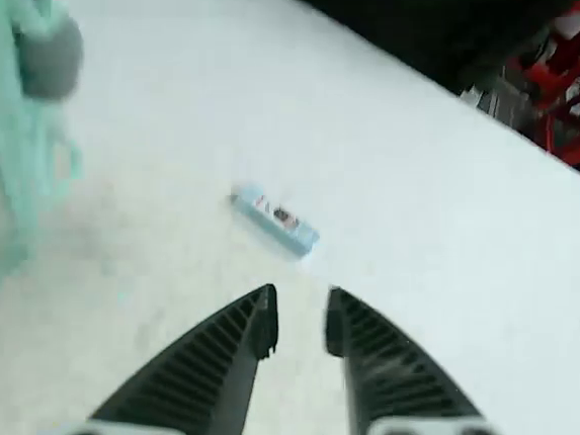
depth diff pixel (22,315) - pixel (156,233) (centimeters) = -4.3
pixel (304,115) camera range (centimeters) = 36.6
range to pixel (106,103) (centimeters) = 31.1
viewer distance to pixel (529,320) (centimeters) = 35.1
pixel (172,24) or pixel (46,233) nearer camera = pixel (46,233)
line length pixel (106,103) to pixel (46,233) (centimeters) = 10.0
